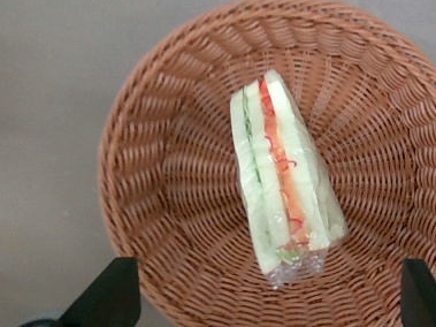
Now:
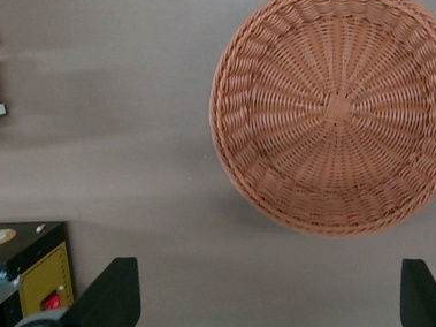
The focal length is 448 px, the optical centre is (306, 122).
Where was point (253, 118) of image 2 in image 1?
[170, 158]
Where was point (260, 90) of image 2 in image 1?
[188, 123]
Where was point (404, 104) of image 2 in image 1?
[380, 194]
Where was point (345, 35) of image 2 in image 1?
[324, 80]
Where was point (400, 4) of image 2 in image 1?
[411, 62]
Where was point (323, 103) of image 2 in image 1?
hidden
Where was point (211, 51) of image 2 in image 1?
[136, 50]
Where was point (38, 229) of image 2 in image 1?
out of view
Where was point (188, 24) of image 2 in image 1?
[113, 5]
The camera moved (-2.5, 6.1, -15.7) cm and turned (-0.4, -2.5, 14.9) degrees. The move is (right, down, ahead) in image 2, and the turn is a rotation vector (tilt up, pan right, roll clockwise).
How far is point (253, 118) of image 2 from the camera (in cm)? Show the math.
Match in image 1: (170, 158)
Lens distortion: small
Corrected for the turn = (170, 158) rotated by (0.4, 2.5, -14.9) degrees = (204, 185)
Disparity in y = 185 - 118 = 67 px
Pixels from centre = 185 - 122 = 63 px
Depth = (focal length * move down - pixels from centre * move ahead) / disparity = (448 * 6.1 - 63 * (-15.7)) / 67 = (2732.8 - (-989.1)) / 67 = 3721.9 / 67 = 55.6 cm
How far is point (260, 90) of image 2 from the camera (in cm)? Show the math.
Match in image 1: (188, 123)
Lens distortion: small
Corrected for the turn = (188, 123) rotated by (0.4, 2.5, -14.9) degrees = (212, 147)
Disparity in y = 147 - 90 = 57 px
Pixels from centre = 147 - 122 = 25 px
Depth = (focal length * move down - pixels from centre * move ahead) / disparity = (448 * 6.1 - 25 * (-15.7)) / 57 = (2732.8 - (-392.5)) / 57 = 3125.3 / 57 = 54.8 cm
